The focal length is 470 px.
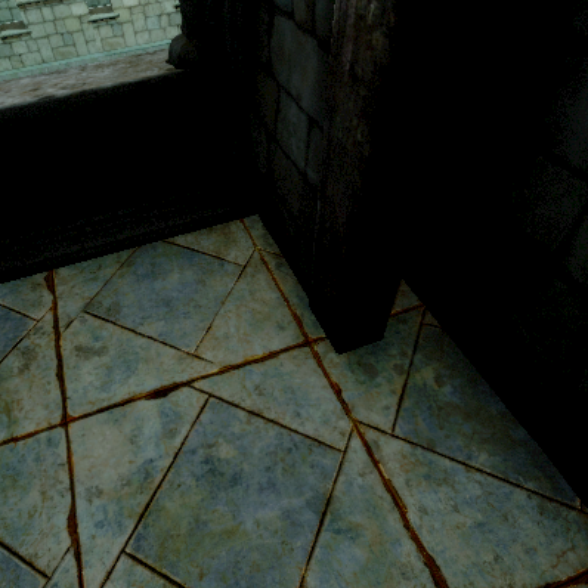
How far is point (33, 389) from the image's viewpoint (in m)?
2.16

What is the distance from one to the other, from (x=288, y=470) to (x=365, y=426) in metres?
0.39

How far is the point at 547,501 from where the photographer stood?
2.01 m

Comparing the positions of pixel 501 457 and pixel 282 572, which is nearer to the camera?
pixel 282 572

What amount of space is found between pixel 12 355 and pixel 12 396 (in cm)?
25

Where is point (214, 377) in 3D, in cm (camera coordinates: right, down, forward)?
(-39, 40, 226)

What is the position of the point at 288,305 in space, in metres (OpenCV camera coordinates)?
(-0.05, 0.06, 2.57)

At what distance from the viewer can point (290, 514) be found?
190 cm

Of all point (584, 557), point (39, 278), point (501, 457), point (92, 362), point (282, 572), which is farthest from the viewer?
point (39, 278)

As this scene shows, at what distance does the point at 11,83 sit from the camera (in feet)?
8.02

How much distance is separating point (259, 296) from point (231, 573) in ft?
4.27

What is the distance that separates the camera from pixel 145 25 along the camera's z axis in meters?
14.6

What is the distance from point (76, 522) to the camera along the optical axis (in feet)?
5.97

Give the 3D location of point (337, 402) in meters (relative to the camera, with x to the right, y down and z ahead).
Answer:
(0.18, 0.48, 2.22)

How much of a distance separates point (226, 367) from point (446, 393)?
3.32 ft

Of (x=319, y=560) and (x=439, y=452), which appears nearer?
(x=319, y=560)

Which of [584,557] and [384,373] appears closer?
[584,557]

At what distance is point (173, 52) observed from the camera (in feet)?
7.85

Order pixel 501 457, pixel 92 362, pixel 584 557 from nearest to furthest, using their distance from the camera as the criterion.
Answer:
pixel 584 557 < pixel 501 457 < pixel 92 362

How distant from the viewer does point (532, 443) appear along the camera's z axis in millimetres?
2157

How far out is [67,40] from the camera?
13865mm

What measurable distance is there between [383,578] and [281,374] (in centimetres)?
87

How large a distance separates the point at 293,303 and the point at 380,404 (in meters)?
0.68
